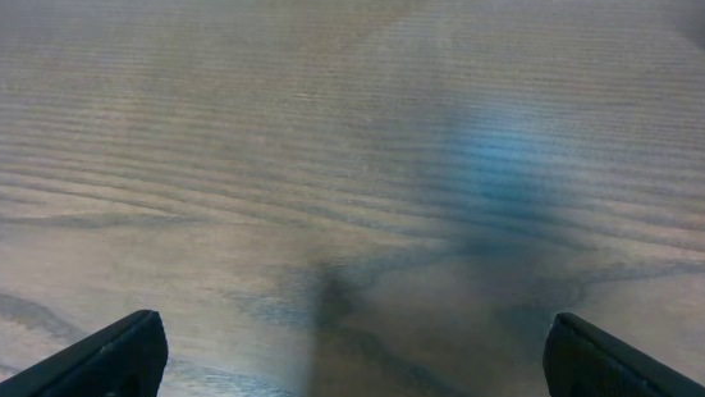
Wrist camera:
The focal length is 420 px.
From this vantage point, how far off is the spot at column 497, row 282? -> 18.4 cm.
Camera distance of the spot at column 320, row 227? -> 20.3 cm.
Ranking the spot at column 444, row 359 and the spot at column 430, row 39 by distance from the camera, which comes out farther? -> The spot at column 430, row 39.
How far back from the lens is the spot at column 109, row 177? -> 22.7 cm.
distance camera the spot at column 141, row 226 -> 21.2 cm.
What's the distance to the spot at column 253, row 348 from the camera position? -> 18.2 cm.
